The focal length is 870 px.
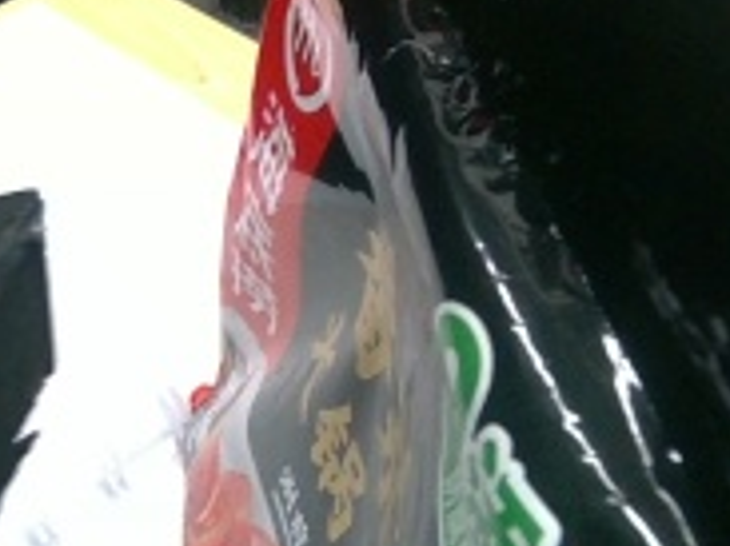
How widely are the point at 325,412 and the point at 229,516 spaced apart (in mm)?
56

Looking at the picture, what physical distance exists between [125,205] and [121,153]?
3.2 centimetres

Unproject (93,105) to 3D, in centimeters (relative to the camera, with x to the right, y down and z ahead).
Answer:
(-12.5, -7.7, 38.5)

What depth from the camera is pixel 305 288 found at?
155 mm

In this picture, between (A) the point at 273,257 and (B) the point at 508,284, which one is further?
(A) the point at 273,257

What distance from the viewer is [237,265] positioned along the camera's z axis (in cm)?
18.7

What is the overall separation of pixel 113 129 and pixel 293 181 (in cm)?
25.2

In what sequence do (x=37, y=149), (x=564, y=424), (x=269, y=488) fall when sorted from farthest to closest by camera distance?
(x=37, y=149) → (x=269, y=488) → (x=564, y=424)

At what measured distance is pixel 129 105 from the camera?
0.385m

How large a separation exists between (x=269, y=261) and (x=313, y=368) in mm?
33

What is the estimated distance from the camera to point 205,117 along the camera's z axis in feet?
1.245

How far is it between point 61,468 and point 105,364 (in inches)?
1.39

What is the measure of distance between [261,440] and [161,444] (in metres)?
0.119

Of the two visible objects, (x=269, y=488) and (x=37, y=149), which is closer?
(x=269, y=488)

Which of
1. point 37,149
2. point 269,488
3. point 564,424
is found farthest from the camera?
point 37,149

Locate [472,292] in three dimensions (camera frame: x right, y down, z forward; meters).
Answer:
(0.008, 0.001, 0.064)

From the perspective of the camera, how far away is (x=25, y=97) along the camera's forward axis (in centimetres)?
38.8

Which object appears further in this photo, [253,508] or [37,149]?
[37,149]

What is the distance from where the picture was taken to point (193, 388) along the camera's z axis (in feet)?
0.902

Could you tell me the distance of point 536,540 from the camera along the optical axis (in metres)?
0.056

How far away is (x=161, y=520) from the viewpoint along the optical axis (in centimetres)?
25.9

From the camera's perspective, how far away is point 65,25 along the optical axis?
0.424m

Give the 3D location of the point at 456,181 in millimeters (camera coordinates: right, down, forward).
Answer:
(7, -8, 71)
